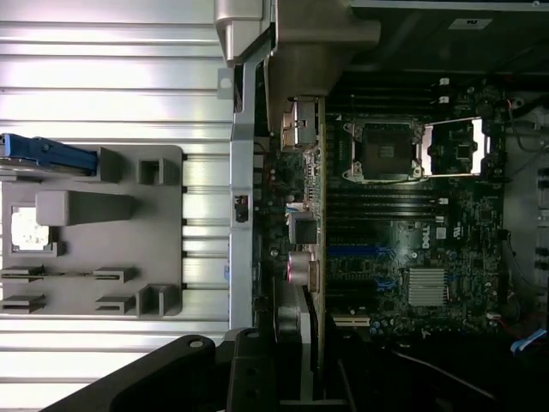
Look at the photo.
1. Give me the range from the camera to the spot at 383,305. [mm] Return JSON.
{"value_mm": 402}
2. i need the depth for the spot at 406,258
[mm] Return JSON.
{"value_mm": 401}
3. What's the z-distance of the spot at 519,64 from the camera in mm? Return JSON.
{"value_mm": 365}
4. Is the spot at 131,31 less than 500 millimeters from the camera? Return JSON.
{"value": true}
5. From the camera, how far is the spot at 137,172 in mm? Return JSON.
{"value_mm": 372}
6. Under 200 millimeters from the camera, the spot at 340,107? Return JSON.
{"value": false}
